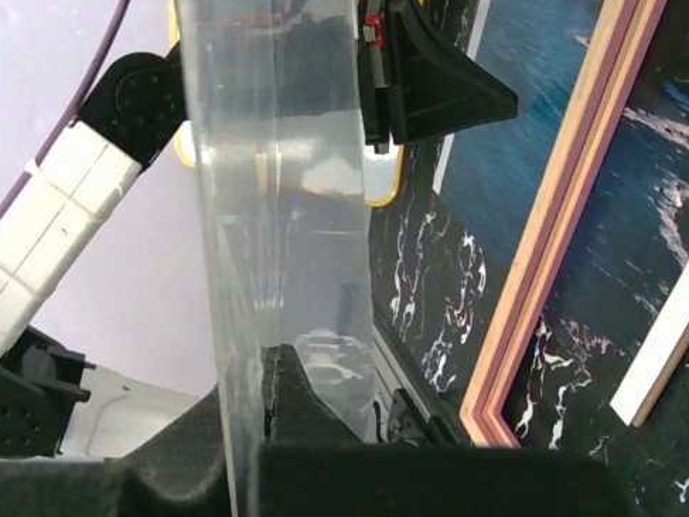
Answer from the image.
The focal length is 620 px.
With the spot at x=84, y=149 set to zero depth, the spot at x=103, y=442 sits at 6.6cm.
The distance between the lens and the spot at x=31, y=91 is 64.8cm.
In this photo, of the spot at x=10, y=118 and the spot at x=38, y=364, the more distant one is the spot at x=10, y=118.
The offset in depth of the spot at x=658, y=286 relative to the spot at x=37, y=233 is -7.6cm.
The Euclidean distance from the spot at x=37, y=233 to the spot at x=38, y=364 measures 11.3cm.
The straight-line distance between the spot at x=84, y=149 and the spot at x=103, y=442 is 22.4cm.
